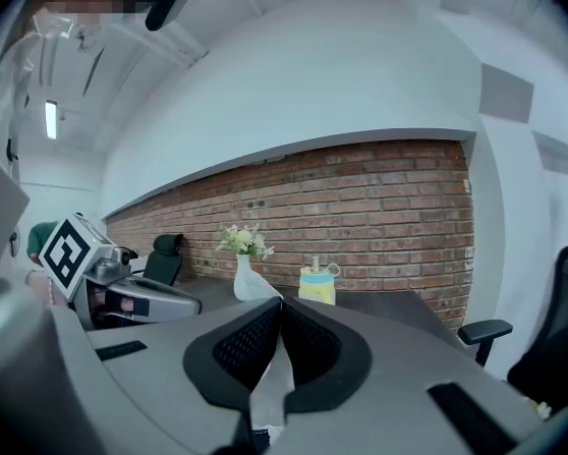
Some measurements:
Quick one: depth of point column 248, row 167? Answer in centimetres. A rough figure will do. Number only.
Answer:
83
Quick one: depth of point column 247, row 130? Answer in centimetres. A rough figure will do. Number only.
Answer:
68
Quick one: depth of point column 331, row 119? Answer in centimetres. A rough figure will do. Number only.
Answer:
54
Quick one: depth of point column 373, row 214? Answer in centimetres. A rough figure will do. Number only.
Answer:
61
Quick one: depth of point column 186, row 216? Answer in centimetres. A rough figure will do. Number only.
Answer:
103
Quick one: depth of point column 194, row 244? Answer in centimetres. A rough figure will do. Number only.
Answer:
100
